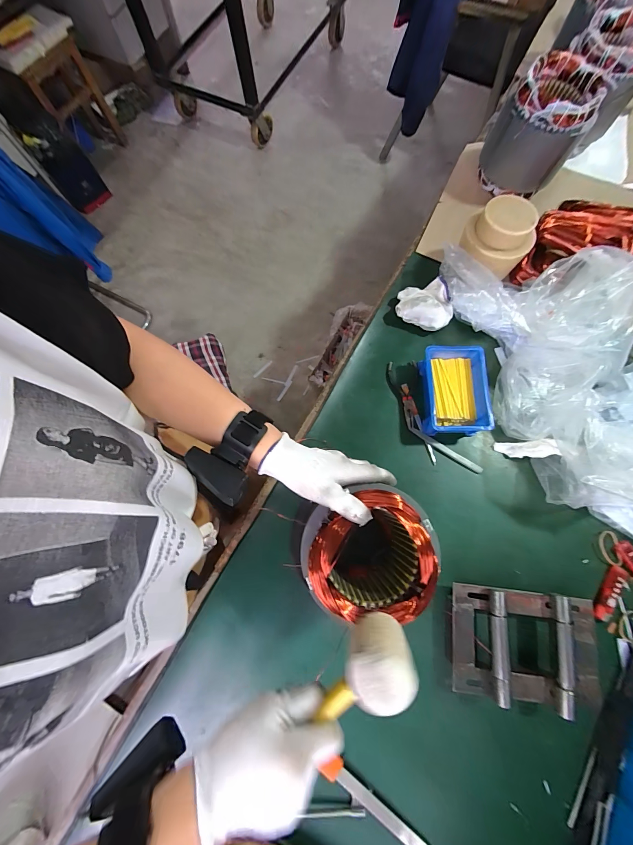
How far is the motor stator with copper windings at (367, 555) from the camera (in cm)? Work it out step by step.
Endpoints: (299, 556), (440, 556)
Actual size ≈ 18.2 cm
Size in the image = 440 - 299 = 141 px
Focal length ≈ 310 px
Depth = focal length · actual size / size in the image = 310 · 18.2 / 141 = 40.0 cm
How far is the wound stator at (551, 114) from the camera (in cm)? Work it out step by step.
Endpoints: (586, 60), (491, 193)
Actual size ≈ 32.5 cm
Size in the image = √((586 - 491)² + (193 - 60)²) = 163 px
Depth = focal length · actual size / size in the image = 310 · 32.5 / 163 = 61.8 cm
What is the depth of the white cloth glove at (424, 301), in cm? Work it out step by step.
Endpoints: (396, 314), (448, 296)
Actual size ≈ 10.3 cm
Size in the image = √((448 - 396)² + (314 - 296)²) = 55 px
Depth = focal length · actual size / size in the image = 310 · 10.3 / 55 = 58.1 cm
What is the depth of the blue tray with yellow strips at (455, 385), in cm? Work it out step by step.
Endpoints: (457, 346), (457, 434)
Actual size ≈ 14.8 cm
Size in the image = 434 - 346 = 88 px
Depth = focal length · actual size / size in the image = 310 · 14.8 / 88 = 52.1 cm
